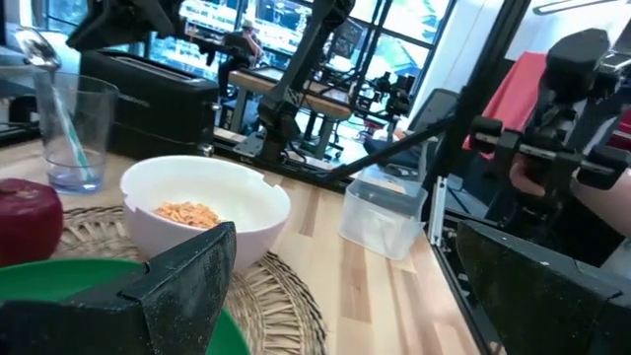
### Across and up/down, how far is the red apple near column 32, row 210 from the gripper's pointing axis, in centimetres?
You'd move 25.9 centimetres to the left and 6.2 centimetres down.

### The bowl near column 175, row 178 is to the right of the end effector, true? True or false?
false

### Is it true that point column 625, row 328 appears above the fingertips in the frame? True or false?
False.

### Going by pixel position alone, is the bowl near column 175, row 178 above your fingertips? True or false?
True.

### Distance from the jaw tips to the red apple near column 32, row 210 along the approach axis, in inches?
Still 5.9 inches.

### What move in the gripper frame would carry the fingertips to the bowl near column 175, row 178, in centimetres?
In the gripper's frame, the offset from the fingertips to the bowl near column 175, row 178 is 19.7 centimetres to the left, 8.3 centimetres down and 29.3 centimetres forward.

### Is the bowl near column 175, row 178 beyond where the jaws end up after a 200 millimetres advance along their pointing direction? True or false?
true

